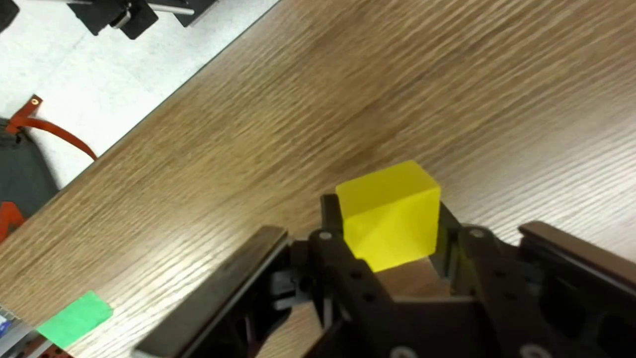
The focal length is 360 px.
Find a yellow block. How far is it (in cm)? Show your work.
Position in the image: (392, 228)
Endpoints: (379, 170), (407, 262)
Size in pixels = sqrt((407 - 379)^2 + (262 - 170)^2) = 96 px
Real size ≈ 4.0 cm
Distance = focal length * real size / size in pixels = 360 * 4.0 / 96 = 15.0 cm
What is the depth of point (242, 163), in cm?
19.5
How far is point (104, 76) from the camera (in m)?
0.822
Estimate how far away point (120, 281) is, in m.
0.232
